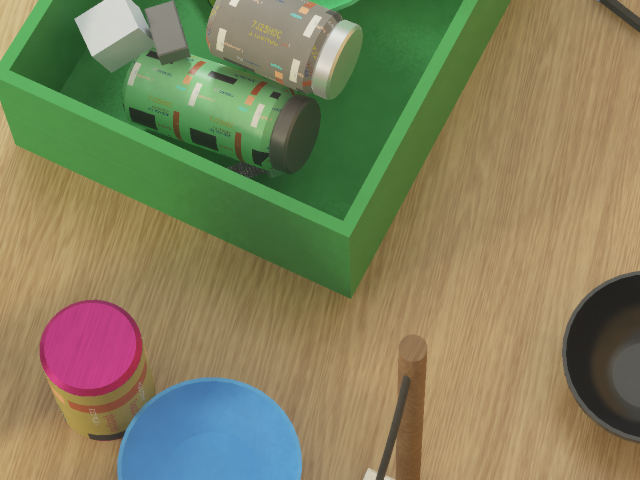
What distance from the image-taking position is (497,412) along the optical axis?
1661mm

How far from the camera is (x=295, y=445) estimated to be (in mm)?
1616

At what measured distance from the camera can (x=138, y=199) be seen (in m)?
1.73

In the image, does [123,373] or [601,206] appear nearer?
[123,373]

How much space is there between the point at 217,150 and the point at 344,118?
12.2cm

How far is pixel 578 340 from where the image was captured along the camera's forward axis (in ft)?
5.44

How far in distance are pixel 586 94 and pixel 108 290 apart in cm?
41.3

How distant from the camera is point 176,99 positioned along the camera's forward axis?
1684mm

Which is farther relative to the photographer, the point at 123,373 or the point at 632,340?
the point at 632,340

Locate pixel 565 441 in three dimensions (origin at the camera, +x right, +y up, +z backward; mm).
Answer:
(184, -151, -1651)

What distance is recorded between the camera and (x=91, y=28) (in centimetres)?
168.8

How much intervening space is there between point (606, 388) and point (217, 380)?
294 millimetres

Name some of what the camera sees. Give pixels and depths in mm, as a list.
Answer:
- jar (287, 42): 1628 mm

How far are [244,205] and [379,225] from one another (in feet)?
0.37

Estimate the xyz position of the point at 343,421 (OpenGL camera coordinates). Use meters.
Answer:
(0.018, -0.137, -1.662)

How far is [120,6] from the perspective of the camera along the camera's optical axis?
1685 millimetres

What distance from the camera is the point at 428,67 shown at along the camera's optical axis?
1.64 metres
